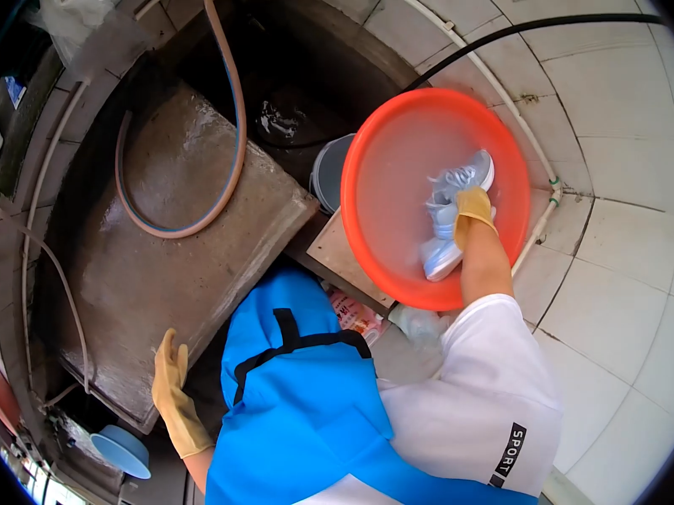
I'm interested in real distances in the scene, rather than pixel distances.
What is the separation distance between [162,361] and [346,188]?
495mm

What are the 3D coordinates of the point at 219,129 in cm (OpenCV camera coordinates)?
(-26.5, -27.6, 49.4)

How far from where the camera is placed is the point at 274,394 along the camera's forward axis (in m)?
0.21

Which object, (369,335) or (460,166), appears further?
(369,335)

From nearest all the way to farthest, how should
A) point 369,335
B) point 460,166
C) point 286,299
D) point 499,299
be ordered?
1. point 499,299
2. point 286,299
3. point 460,166
4. point 369,335

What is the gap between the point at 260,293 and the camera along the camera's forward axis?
550 millimetres

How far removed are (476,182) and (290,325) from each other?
1.822 feet

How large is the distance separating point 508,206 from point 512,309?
52.5 centimetres

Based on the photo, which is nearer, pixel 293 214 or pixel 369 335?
pixel 293 214

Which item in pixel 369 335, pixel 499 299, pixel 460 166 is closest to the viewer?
pixel 499 299

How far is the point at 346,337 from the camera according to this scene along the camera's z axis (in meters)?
0.49

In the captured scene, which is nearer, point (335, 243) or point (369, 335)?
point (335, 243)

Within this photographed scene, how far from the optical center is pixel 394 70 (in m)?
0.60

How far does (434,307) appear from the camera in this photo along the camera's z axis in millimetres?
591

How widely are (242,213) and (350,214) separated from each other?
0.790 feet

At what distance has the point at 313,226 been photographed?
67.6cm

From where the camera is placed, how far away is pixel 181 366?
39.6cm

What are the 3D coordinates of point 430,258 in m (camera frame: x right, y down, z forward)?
(0.237, 0.018, 0.628)

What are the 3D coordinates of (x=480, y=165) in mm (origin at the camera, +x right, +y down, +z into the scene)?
(386, -230, 588)

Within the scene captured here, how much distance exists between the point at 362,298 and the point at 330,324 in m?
0.29

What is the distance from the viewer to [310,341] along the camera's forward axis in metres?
0.41

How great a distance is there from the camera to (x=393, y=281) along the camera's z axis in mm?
577

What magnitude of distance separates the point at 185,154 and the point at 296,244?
363 millimetres
